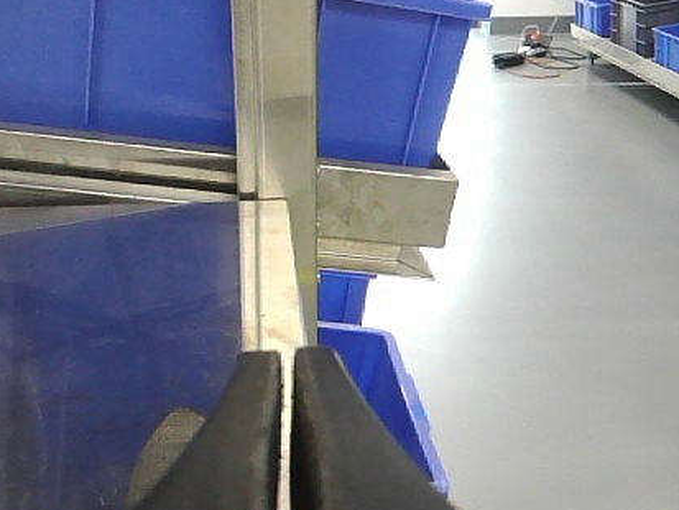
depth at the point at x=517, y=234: 267 centimetres
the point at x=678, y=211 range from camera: 285 centimetres
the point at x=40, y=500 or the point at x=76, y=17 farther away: the point at x=76, y=17
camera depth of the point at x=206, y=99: 70 centimetres
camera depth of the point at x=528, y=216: 280 centimetres
